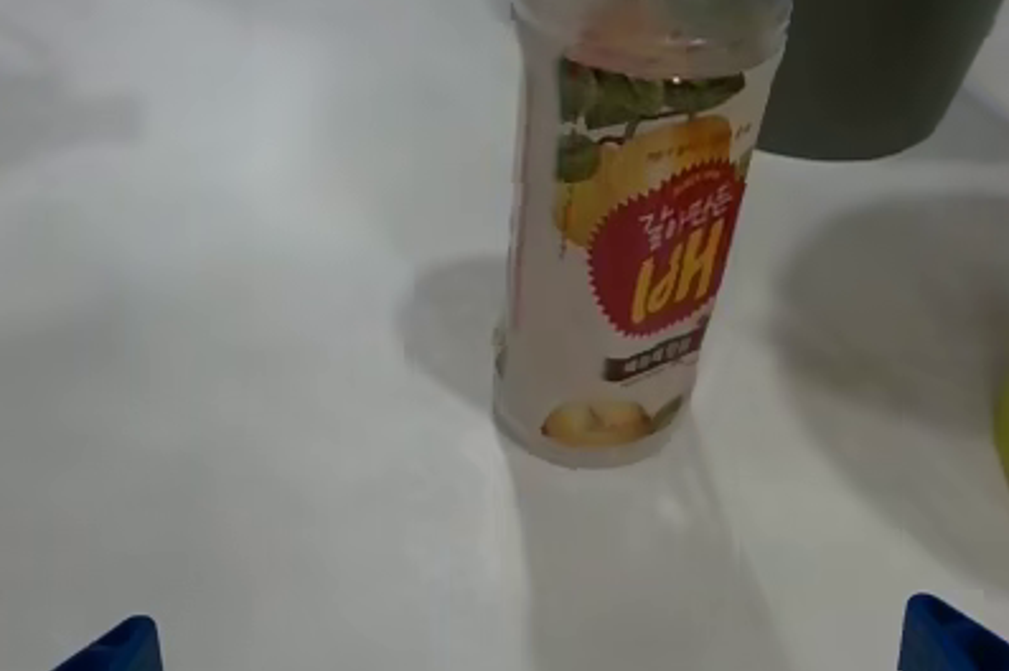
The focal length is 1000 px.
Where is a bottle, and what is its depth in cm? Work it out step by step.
Pixel: (651, 21)
Endpoints: (525, 70), (769, 82)
Span in the image = √((769 - 525)² + (82 - 70)²) = 244 px
True span ≈ 5.8 cm
Depth = focal length · true span / span in the image = 1000 · 5.8 / 244 = 23.8 cm
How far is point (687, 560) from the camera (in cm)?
30.2
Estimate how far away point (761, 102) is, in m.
0.245
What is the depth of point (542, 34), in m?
0.229
